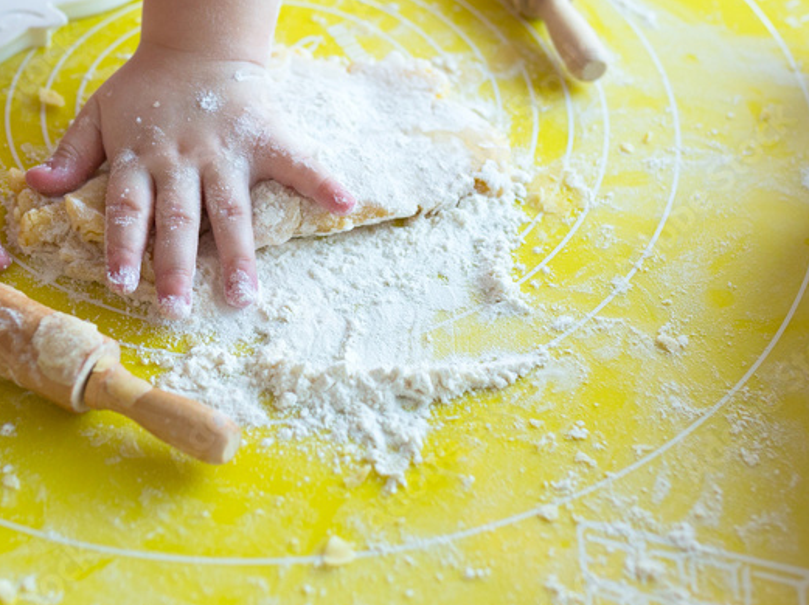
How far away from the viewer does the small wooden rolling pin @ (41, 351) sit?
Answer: 415 millimeters
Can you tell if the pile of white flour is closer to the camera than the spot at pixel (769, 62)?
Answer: Yes
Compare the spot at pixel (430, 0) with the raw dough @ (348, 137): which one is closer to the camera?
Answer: The raw dough @ (348, 137)
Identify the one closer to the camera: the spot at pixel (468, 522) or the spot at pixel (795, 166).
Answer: The spot at pixel (468, 522)
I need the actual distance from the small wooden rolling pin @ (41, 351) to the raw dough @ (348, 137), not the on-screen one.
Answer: 130 millimeters
